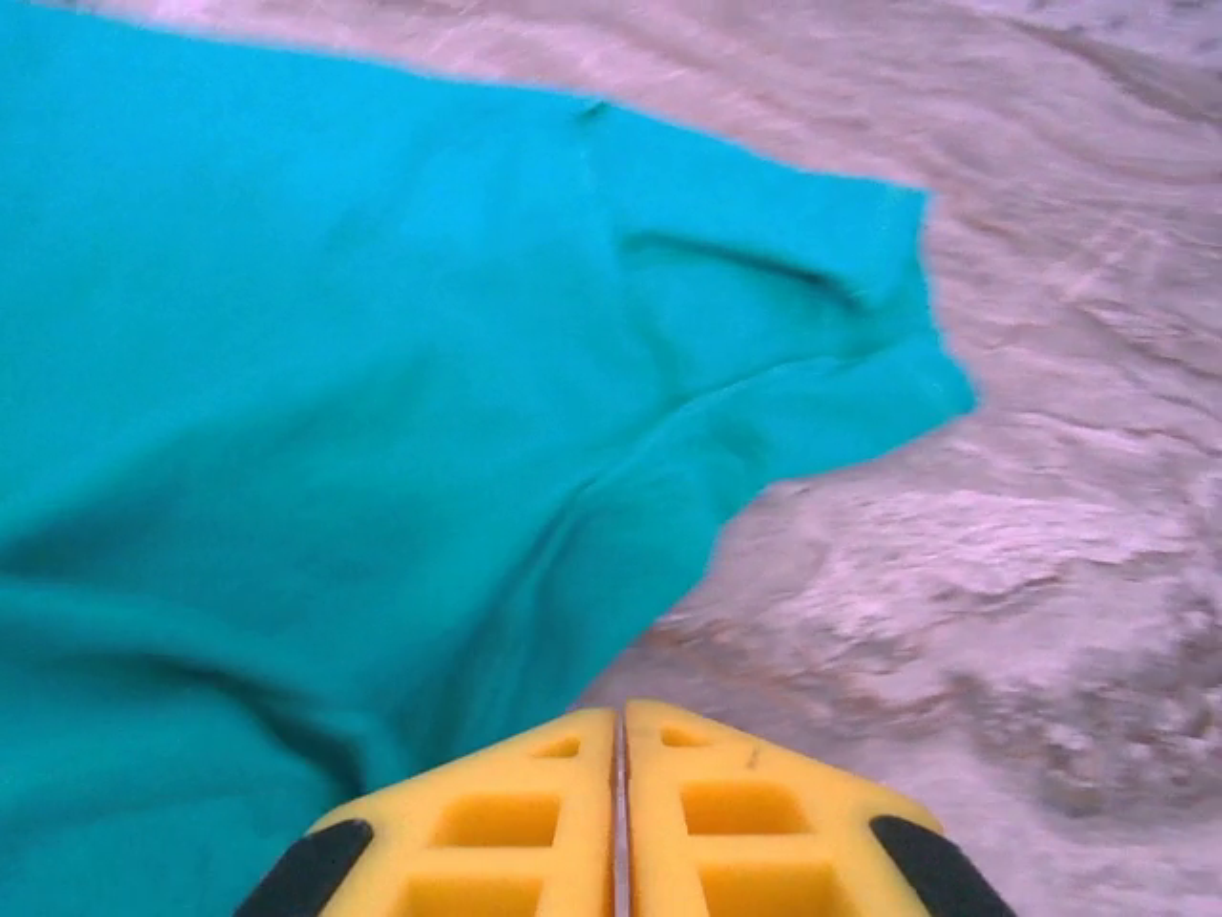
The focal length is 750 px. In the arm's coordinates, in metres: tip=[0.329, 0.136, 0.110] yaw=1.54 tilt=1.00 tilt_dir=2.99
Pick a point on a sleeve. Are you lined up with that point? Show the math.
Sleeve: pixel (802, 287)
Where the gripper would land if lowered vertically: (549, 820)
Offset right in the picture ≈ 0.086 m
Offset up in the picture ≈ 0.173 m
Picture right, in the arm's axes = (cos(yaw), sin(yaw)) = (cos(1.54), sin(1.54)) = (0.031, 1.000)
Picture up, in the arm's axes = (-sin(yaw), cos(yaw)) = (-1.000, 0.031)
Move = offset right × picture right + offset up × picture up = 0.086 × (0.031, 1.000) + 0.173 × (-1.000, 0.031) = (-0.170, 0.091) m
New position = tip + move = (0.329, 0.136) + (-0.170, 0.091) = (0.159, 0.227) m
Length of the move = √((-0.170)² + 0.091²) = 0.193 m
Lined up (within 0.02 m)? 0.193 ≥ 0.02, so no
